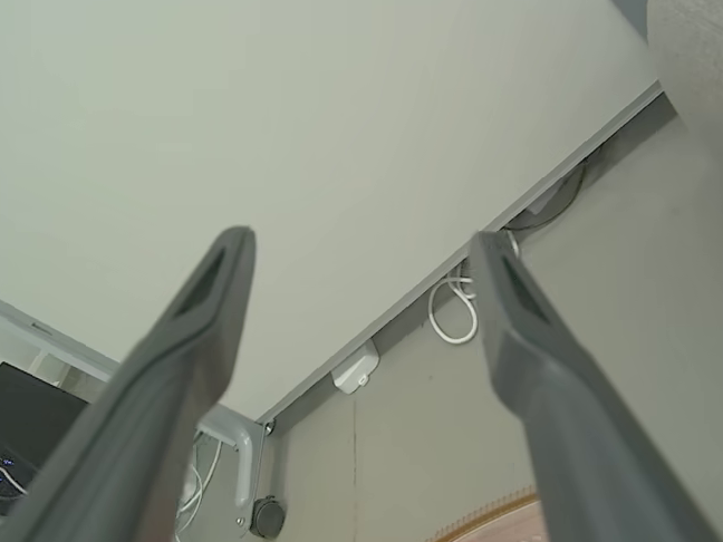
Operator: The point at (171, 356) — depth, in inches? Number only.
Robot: 3.1
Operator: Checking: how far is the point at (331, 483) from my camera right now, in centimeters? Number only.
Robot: 94.3
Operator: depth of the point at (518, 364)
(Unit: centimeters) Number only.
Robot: 8.0
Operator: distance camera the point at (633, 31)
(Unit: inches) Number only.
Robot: 26.4
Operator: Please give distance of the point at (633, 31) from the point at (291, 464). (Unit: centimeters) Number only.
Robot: 92.0
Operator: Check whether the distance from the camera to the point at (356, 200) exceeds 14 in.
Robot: yes
